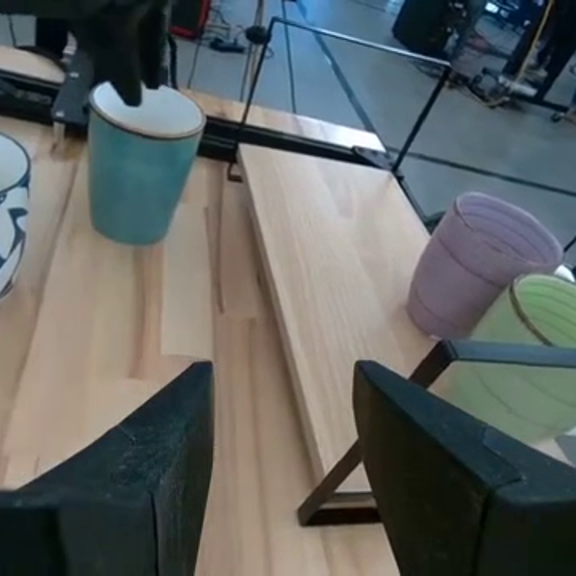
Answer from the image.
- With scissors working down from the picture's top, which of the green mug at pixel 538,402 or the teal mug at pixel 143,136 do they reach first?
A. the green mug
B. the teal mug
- B. the teal mug
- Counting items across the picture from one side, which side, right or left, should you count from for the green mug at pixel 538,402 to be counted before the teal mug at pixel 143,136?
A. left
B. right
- B. right
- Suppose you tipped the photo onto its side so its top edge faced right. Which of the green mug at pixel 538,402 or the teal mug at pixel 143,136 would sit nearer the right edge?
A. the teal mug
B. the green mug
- A. the teal mug
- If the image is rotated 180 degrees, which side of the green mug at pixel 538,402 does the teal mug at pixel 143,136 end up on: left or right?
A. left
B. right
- B. right
